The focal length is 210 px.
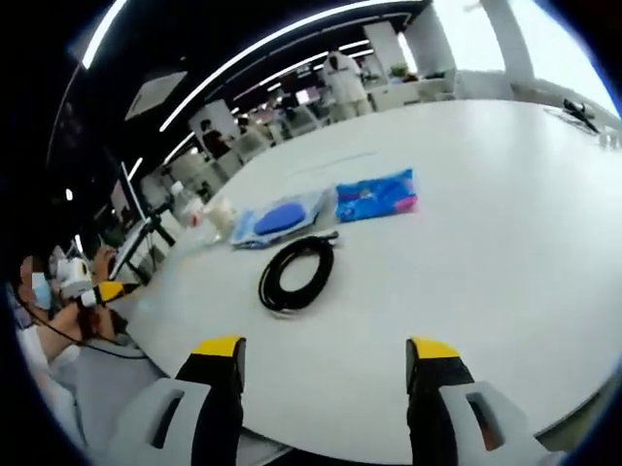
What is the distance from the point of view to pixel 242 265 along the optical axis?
33.7cm

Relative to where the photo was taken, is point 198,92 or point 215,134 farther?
point 198,92

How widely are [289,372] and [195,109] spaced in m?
5.541

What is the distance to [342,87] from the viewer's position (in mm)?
2086

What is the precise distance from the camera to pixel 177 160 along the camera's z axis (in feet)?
12.332

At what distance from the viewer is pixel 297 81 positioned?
8.318 ft

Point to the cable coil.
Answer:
(296, 273)

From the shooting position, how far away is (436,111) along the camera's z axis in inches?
23.41

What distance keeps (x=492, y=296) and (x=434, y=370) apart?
0.131 meters

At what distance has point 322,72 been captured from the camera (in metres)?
2.071

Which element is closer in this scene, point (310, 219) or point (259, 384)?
point (259, 384)

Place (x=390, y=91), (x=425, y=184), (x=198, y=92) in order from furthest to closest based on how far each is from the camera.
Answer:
(x=198, y=92), (x=390, y=91), (x=425, y=184)

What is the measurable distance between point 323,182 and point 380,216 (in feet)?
0.678

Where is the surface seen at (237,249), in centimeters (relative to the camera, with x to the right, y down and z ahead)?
(-16.5, 1.6, 38.1)

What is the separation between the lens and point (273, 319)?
0.743ft

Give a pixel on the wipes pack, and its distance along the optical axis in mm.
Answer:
(377,194), 301 mm

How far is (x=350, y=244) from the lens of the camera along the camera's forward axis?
26.9 cm

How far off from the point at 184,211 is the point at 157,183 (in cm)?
503.5

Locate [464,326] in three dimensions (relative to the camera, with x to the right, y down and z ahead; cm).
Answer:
(12.3, 7.3, 13.5)
